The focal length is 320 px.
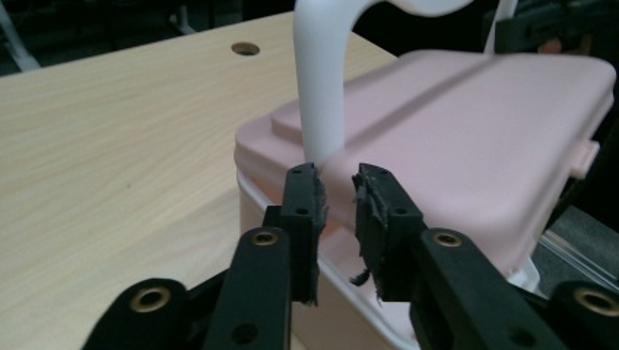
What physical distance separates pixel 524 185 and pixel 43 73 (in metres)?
0.548

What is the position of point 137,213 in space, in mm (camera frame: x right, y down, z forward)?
(-167, 38, 308)

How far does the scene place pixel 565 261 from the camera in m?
1.179

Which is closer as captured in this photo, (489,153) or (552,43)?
(489,153)

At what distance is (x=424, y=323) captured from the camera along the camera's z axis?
0.225 feet

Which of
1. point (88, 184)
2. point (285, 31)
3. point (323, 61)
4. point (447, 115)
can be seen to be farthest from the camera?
point (285, 31)

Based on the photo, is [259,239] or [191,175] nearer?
[259,239]

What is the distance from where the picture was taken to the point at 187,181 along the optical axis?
344mm

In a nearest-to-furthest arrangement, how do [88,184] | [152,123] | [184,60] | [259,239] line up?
1. [259,239]
2. [88,184]
3. [152,123]
4. [184,60]

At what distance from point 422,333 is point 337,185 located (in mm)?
61

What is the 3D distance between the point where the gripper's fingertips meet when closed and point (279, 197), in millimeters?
67

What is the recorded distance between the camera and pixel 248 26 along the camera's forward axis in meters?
0.612

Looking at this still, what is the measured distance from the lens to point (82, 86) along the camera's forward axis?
1.361ft

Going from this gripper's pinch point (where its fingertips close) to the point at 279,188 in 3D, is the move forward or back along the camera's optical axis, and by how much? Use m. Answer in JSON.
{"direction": "forward", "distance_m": 0.059}

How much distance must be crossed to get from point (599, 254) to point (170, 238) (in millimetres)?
1583

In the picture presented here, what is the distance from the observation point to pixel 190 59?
1.650 feet

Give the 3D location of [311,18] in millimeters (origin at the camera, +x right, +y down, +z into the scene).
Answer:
(1, -49, 98)

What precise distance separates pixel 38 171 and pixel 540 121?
424 mm

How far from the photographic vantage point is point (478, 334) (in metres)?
0.046

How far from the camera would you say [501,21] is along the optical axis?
22.0 cm

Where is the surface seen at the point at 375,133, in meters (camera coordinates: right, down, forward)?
(0.032, -0.020, 0.155)

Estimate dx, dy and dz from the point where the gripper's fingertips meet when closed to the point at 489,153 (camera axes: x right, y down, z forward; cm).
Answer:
(7.0, -1.7, 2.6)

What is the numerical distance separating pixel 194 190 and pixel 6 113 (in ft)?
0.802

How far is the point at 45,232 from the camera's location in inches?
11.01

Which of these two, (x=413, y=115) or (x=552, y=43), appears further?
(x=552, y=43)

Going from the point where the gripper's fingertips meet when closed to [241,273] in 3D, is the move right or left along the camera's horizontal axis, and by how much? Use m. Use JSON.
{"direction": "left", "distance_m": 0.022}
